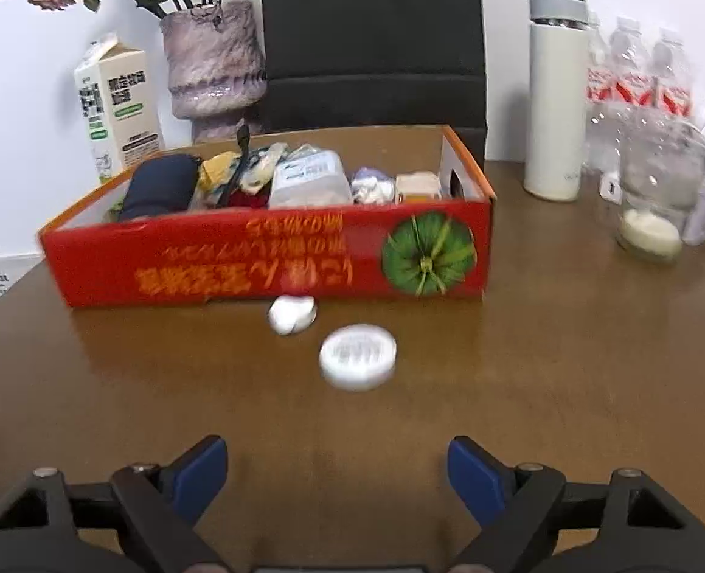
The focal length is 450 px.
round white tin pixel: (358, 357)
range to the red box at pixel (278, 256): 11 inches
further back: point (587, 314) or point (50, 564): Point (587, 314)
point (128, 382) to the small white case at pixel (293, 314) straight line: 4 inches
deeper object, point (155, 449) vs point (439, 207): Point (439, 207)
